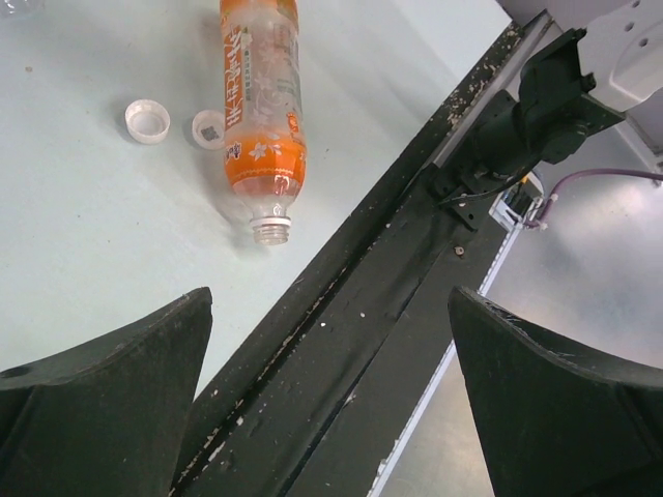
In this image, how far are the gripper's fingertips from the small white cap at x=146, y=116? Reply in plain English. Distance is 0.253 m.
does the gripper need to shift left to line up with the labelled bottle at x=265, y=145 yes
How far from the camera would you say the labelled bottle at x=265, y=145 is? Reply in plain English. 0.288 m, roughly.
